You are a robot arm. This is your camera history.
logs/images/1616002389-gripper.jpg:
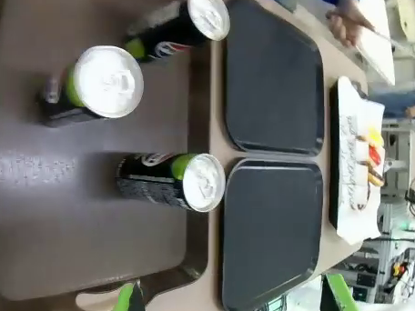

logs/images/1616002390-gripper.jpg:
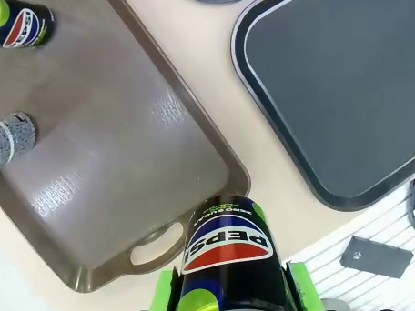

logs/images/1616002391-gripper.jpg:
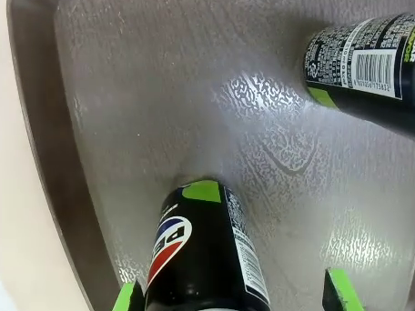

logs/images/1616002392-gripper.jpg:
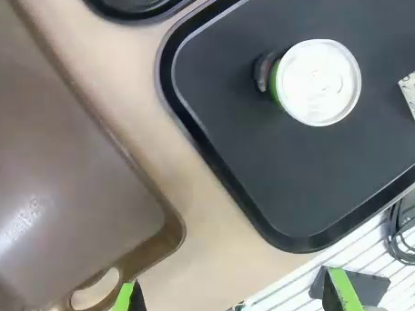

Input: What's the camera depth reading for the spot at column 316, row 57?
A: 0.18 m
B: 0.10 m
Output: A: 0.18 m
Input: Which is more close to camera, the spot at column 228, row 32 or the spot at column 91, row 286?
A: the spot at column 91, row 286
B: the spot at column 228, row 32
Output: B: the spot at column 228, row 32
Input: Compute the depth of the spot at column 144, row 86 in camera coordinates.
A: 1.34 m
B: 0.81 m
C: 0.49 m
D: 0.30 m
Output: D: 0.30 m
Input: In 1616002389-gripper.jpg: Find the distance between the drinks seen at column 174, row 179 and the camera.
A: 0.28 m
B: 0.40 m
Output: A: 0.28 m
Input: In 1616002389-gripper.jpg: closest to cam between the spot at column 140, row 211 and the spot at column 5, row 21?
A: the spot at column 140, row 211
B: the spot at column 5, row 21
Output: B: the spot at column 5, row 21
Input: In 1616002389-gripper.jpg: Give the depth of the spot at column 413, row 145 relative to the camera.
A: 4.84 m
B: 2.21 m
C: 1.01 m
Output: B: 2.21 m
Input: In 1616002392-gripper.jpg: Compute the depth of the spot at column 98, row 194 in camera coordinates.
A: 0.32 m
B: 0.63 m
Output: A: 0.32 m
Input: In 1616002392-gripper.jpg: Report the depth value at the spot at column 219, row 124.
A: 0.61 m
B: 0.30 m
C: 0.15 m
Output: B: 0.30 m
